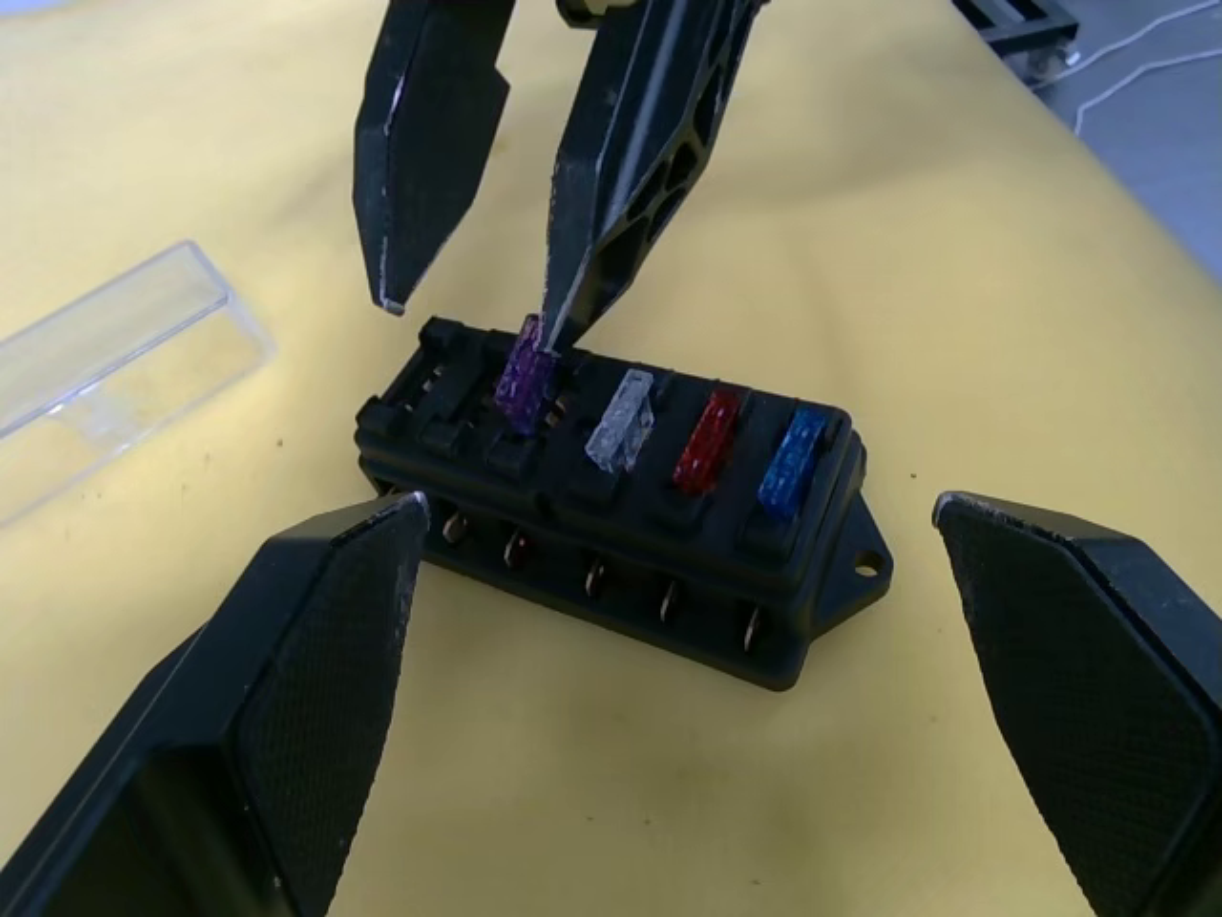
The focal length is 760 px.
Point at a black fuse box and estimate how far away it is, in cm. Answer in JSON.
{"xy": [701, 577], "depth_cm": 12.9}
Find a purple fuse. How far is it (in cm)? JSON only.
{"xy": [524, 383], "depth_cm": 14.0}
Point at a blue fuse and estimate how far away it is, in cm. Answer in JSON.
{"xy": [783, 491], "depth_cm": 12.4}
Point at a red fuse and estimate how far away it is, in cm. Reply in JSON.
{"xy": [707, 449], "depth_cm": 13.2}
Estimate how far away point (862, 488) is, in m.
0.160
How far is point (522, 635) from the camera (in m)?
0.152
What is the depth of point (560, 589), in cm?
14.8
